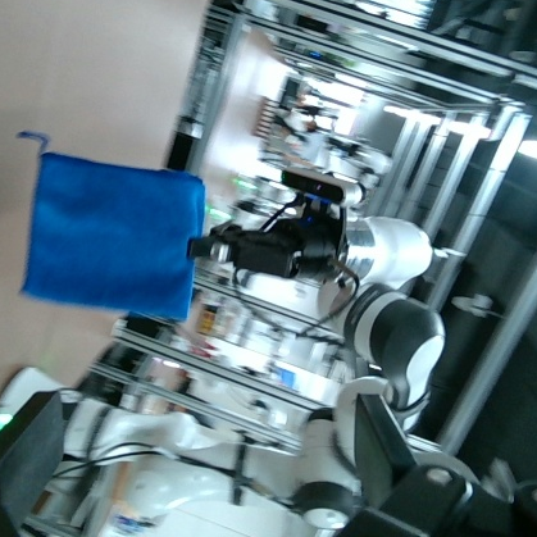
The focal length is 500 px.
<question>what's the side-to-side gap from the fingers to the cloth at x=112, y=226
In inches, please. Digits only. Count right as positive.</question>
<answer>-5.2</answer>
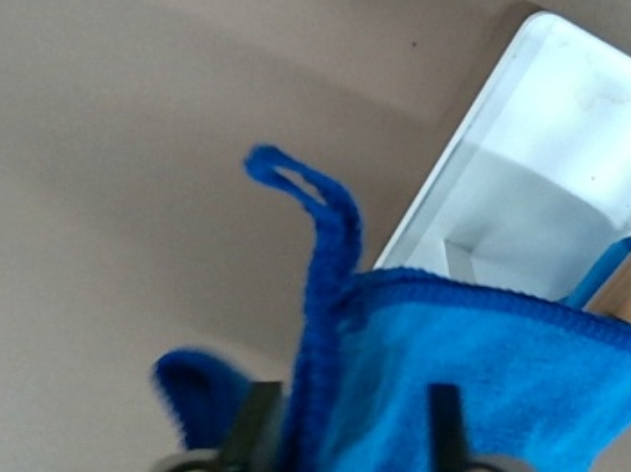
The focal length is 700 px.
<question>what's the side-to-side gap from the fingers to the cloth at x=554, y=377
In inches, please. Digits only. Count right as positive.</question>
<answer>2.1</answer>
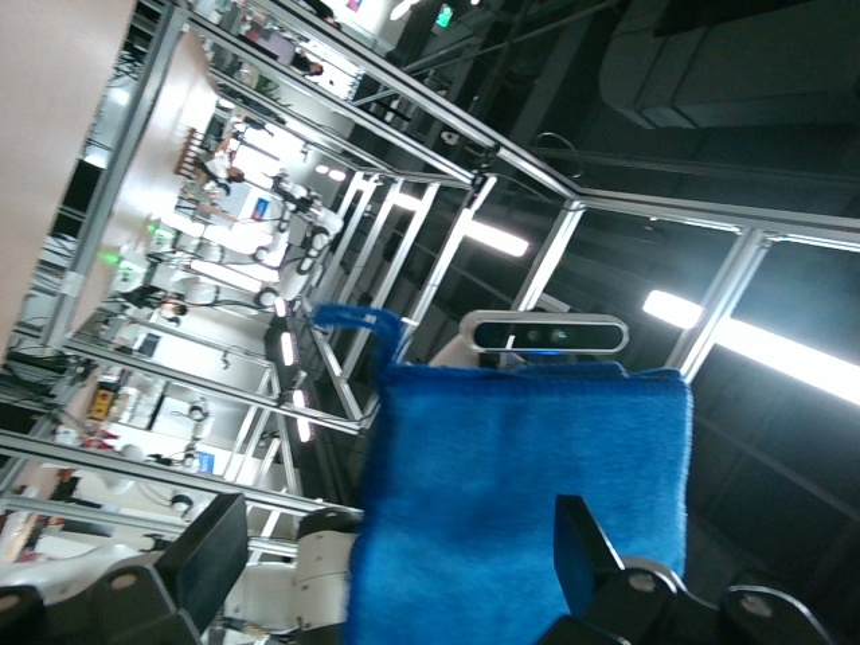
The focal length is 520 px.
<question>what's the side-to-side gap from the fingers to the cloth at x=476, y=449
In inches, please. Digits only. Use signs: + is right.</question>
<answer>1.1</answer>
